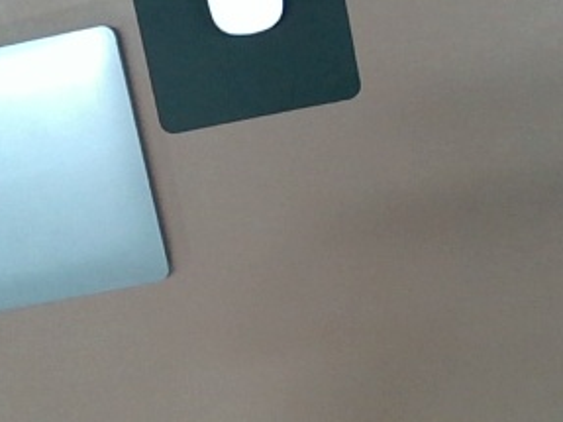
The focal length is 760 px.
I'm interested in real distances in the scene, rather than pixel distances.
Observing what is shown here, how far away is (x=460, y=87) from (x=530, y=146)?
0.077 meters

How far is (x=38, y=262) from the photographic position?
63.1 cm

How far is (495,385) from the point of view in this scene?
2.209ft

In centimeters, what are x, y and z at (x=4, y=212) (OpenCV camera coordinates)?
(-22.8, 0.1, 62.0)

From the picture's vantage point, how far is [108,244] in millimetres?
628

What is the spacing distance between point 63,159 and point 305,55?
0.212m

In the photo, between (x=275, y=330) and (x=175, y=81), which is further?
(x=275, y=330)

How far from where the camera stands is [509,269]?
2.131ft

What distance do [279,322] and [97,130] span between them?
0.222 meters

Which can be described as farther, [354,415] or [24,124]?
[354,415]

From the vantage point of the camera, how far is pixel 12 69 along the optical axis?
59.3 centimetres

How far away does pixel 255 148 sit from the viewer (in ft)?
2.037

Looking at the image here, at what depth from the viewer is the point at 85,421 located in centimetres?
67.3

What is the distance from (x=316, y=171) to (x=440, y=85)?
121 mm

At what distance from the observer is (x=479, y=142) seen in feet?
2.048

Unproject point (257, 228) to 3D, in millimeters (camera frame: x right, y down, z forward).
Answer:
(-20, 14, 636)

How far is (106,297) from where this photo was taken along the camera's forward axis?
647 millimetres

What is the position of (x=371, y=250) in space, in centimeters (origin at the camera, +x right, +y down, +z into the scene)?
(7.5, 3.2, 64.3)

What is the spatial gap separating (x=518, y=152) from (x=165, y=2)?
1.017ft
